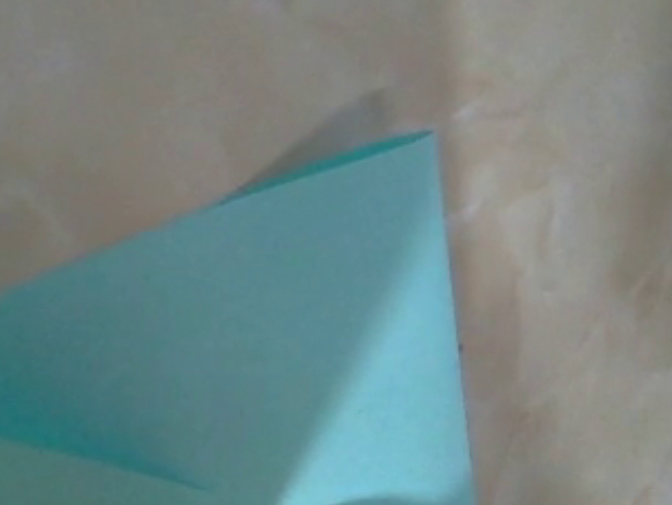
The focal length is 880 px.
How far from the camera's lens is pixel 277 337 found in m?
0.10

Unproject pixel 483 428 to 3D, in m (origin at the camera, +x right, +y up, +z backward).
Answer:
(0.021, -0.025, -0.127)

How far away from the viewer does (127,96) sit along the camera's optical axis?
0.261 ft

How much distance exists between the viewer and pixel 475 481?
0.13 meters

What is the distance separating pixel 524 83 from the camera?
0.12 m

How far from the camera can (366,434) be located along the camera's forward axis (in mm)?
107

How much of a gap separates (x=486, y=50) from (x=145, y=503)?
71 millimetres

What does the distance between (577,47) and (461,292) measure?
0.134ft

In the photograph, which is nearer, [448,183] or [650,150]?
[448,183]

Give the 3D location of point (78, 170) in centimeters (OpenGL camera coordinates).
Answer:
(-2.3, 0.7, -7.7)

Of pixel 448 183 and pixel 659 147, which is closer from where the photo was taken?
pixel 448 183

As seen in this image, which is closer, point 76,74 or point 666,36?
point 76,74

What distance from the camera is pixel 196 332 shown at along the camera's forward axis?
0.286 feet

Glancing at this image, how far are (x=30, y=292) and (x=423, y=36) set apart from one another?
58 millimetres

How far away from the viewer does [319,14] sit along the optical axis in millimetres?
96

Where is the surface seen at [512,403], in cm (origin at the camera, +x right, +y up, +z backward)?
(2.5, -2.2, -13.2)

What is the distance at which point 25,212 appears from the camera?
0.07 meters

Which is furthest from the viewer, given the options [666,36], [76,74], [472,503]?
[666,36]

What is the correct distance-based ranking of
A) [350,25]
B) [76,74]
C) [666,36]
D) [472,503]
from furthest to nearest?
[666,36]
[472,503]
[350,25]
[76,74]

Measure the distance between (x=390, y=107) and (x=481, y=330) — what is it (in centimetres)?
3.6

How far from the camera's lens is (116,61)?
0.258 feet

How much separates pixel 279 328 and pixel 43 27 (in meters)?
0.04
